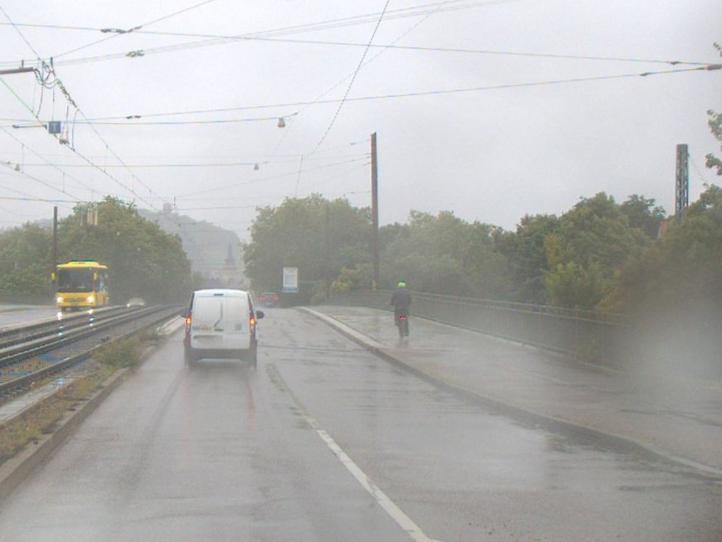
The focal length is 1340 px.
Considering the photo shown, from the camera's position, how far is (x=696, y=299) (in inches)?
1080

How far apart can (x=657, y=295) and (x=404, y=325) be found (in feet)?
56.9

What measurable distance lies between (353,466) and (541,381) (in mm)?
12755

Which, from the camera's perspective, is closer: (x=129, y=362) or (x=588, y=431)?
(x=588, y=431)

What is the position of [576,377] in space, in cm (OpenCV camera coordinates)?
(413, 198, 2658)

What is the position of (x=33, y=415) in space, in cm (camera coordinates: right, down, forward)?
(-383, 161, 1543)

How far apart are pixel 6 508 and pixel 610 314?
25532mm

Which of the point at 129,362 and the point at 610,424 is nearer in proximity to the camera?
the point at 610,424

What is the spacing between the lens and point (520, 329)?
42.4 metres

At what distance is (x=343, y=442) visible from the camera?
15199mm

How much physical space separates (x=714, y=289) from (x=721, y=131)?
360 cm

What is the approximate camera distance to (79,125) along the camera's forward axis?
3579 centimetres

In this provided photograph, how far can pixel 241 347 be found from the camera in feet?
101

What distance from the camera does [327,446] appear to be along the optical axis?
1453 centimetres

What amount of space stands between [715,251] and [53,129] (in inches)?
691

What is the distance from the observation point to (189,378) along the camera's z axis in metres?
30.7

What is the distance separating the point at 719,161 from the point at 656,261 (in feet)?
12.4

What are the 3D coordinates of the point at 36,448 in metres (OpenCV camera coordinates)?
(-3.12, 1.62, 12.64)

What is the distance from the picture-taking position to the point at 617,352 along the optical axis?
3129 cm

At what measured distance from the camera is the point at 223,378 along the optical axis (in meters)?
30.8

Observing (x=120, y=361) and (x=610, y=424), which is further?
(x=120, y=361)
